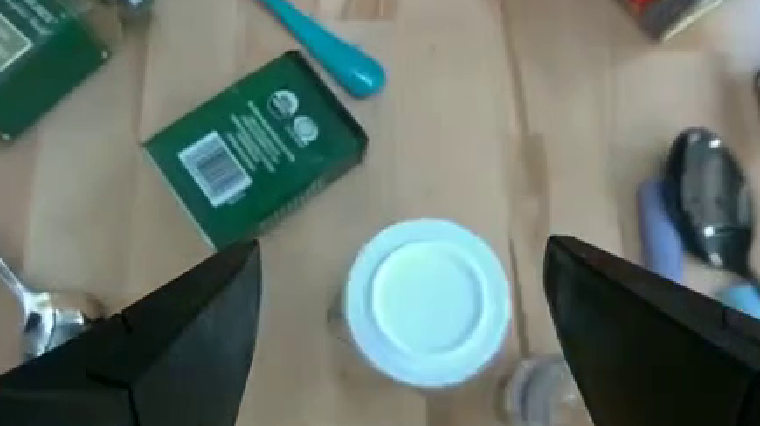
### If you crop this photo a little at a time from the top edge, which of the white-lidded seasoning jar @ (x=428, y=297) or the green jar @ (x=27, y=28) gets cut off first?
the green jar

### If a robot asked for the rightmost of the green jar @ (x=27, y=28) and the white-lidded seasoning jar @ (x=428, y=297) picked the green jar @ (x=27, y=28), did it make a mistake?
yes

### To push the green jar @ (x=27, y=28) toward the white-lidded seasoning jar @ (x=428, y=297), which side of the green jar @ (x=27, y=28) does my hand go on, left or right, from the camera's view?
left

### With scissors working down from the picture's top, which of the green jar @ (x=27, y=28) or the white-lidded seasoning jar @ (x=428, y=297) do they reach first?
the green jar

